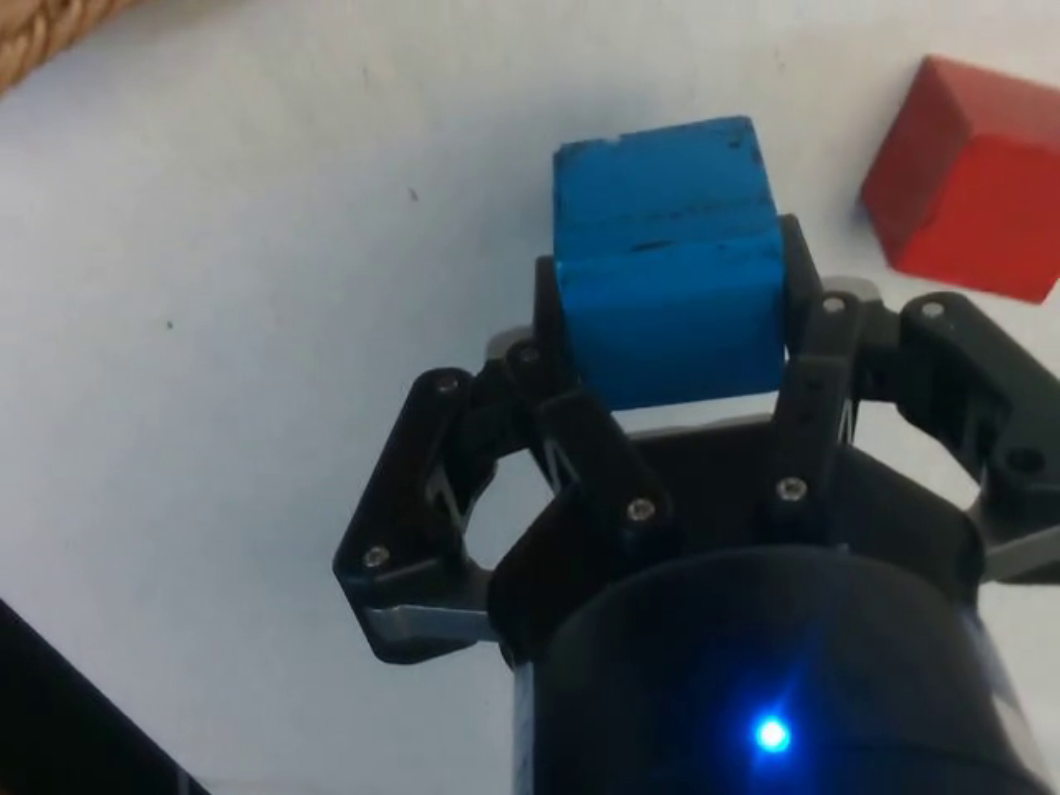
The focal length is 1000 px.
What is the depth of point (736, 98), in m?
0.321
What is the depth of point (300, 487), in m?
0.445
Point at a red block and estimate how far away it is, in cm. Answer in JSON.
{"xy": [978, 179], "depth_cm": 28.3}
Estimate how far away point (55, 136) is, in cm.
33.7
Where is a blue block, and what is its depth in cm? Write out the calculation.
Pixel: (671, 262)
Endpoints: (556, 279), (781, 250)
Size in pixels = sqrt((781 - 556)**2 + (279 - 250)**2) = 227 px
Real size ~ 4.4 cm
Depth = focal length * real size / size in pixels = 1000 * 4.4 / 227 = 19.4 cm
